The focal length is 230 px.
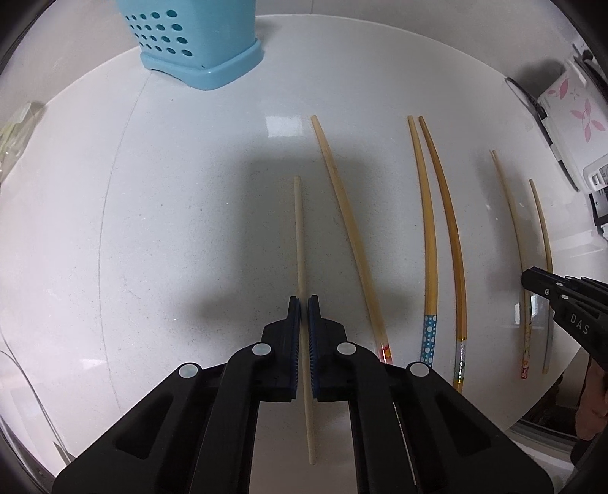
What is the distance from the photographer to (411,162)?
0.158 m

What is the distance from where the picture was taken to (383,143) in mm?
159

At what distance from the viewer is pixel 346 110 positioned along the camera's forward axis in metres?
0.163

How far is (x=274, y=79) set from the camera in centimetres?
16.6

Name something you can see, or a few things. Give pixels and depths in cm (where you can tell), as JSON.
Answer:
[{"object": "blue perforated utensil holder", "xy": [198, 42]}, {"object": "red-tipped chopstick", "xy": [350, 232], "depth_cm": 14.3}, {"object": "white table", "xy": [152, 228], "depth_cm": 13.5}, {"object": "thin plain chopstick", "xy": [299, 228], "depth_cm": 14.1}]

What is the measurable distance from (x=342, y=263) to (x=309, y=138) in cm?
9.2

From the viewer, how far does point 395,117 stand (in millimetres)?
166

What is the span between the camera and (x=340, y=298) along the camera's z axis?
135mm

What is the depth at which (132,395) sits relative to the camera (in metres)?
0.111

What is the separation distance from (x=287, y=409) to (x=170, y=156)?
19.2 cm

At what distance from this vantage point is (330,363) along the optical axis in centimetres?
7.5

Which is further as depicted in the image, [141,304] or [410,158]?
[410,158]

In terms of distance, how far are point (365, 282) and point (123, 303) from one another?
0.163 m

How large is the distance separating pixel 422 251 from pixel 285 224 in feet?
0.308

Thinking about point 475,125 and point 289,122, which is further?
point 475,125

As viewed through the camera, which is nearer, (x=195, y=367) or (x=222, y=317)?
(x=195, y=367)

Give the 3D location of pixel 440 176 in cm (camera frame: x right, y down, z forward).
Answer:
(11.1, -5.8, 15.7)

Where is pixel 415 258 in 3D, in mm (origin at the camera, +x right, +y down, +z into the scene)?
(76, 6, 143)
